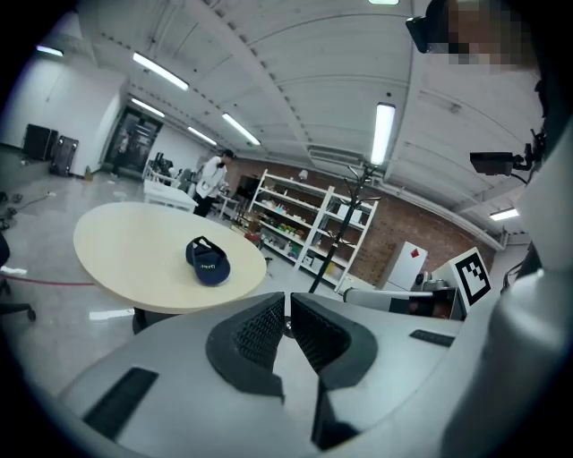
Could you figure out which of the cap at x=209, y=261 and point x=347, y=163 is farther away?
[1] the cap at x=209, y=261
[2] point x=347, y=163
2
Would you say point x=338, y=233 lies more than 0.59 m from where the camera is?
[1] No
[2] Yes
2
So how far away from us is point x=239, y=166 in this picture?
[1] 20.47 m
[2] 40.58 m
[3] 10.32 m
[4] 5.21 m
4
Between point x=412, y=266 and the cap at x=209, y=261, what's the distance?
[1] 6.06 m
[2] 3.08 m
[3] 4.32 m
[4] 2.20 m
2
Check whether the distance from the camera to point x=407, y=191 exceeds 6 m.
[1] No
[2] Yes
1
